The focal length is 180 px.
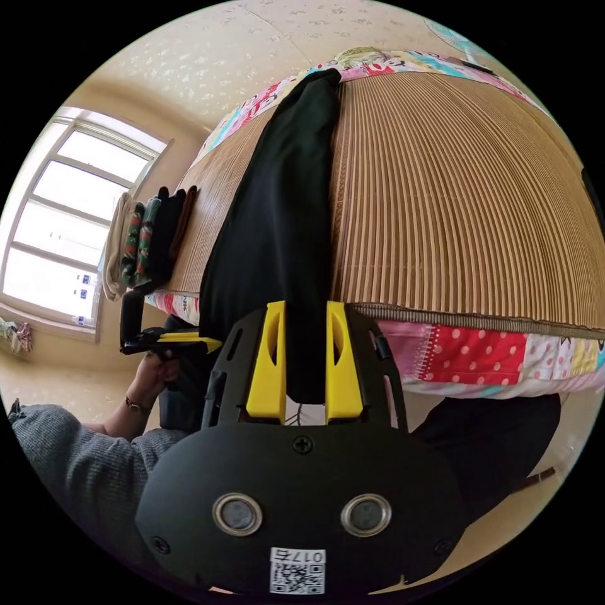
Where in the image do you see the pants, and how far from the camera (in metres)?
(283, 207), 0.200 metres

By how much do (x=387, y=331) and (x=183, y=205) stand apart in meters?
0.717

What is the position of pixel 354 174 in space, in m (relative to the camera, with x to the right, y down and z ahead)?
(0.070, -0.172, 0.183)

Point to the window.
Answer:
(63, 215)

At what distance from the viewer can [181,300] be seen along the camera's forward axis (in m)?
0.363

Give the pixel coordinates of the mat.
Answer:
(454, 201)

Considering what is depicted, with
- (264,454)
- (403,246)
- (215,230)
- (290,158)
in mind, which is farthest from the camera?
(215,230)

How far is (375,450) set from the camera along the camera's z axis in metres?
0.040

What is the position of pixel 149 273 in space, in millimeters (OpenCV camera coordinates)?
(-456, -102, 411)

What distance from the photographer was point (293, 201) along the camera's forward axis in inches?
7.96

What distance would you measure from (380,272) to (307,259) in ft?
0.239

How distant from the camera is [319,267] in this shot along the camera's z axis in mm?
174

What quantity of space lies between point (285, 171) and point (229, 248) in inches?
5.88

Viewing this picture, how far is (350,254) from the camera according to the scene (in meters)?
0.169

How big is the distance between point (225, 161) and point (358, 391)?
69.9cm

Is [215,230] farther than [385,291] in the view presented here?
Yes

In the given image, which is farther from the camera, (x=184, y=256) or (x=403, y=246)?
(x=184, y=256)

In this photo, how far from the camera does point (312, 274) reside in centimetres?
17.2

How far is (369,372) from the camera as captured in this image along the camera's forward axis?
0.237ft

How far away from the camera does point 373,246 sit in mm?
157
